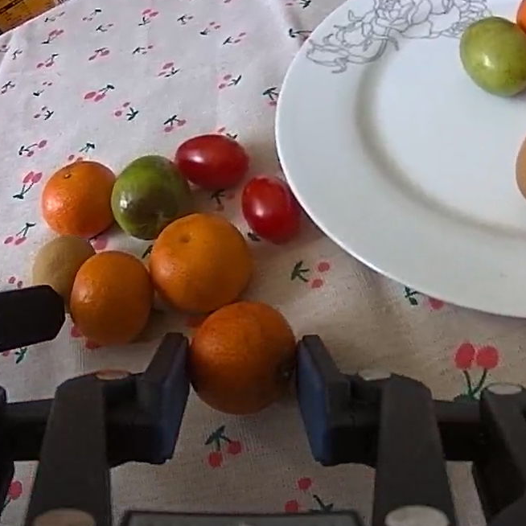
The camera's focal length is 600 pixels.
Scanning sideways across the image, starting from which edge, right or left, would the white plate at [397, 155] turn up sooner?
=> right
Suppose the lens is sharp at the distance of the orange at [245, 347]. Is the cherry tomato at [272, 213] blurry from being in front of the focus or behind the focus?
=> behind the focus
